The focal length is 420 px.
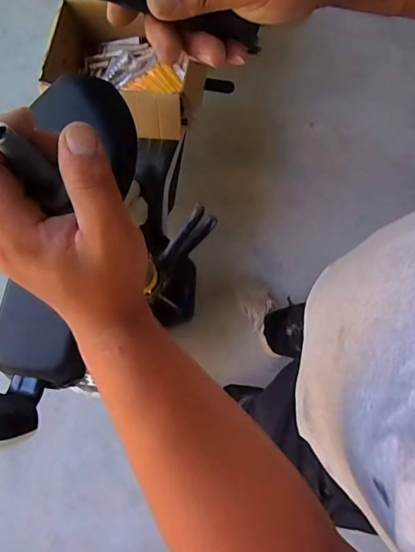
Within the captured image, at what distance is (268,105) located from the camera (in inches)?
58.65

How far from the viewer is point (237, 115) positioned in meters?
1.491

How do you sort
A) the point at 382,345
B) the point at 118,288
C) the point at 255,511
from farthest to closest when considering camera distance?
the point at 382,345 > the point at 255,511 > the point at 118,288

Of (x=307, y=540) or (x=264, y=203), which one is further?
(x=264, y=203)

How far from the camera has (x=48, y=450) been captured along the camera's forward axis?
1.470m

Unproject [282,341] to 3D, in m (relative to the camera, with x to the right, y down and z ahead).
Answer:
(0.216, 0.184, 1.264)

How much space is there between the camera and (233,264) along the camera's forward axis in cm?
146.7

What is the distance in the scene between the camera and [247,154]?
153.9 centimetres

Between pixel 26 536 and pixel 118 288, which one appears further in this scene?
pixel 26 536

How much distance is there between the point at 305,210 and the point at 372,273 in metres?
1.228

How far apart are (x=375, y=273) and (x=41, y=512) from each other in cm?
142.7

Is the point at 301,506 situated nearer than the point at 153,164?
Yes

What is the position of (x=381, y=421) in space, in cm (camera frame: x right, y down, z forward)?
(12.3, 10.1, 31.7)

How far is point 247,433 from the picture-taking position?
0.322m

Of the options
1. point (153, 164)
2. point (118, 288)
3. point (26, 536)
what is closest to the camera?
point (118, 288)

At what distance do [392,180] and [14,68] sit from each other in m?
1.553

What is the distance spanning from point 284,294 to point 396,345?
3.691 ft

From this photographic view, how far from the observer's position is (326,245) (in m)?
1.556

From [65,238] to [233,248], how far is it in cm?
126.8

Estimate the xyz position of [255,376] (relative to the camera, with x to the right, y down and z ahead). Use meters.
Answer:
(0.162, 0.337, 1.492)

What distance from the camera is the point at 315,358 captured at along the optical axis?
477 mm

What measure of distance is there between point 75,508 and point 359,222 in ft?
4.567

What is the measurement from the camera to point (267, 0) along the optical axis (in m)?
0.242
